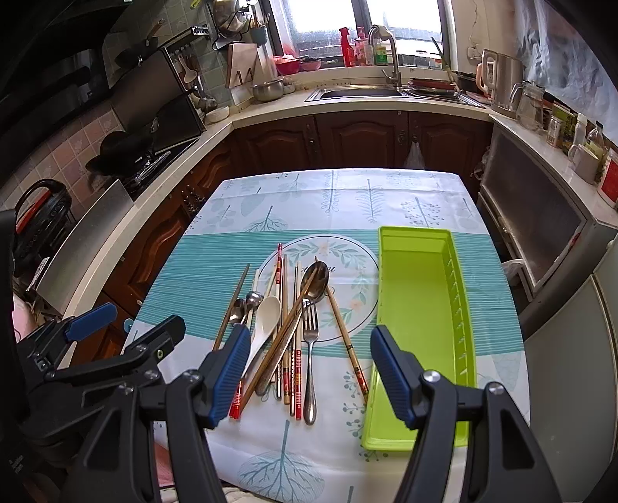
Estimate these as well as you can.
- Is the fork at <309, 349> nearer to the camera than point <266, 181>, or the other way round?
= fork at <309, 349>
- I'd like the distance from the camera to the white soup spoon at <266, 314>. Answer in centimetres. Just the number.
= 32.7
- which one closer to camera, point <129, 321> or point <243, 312>?
= point <243, 312>
- Out of point <209, 334> and point <364, 108>, which is closer in?
= point <209, 334>
- Would you say point <283, 177> sits under 30 cm away from the camera?
= nope
- Find the distance between point <199, 103> and the camera. Answer in centimetres. Just the number.
= 92.2
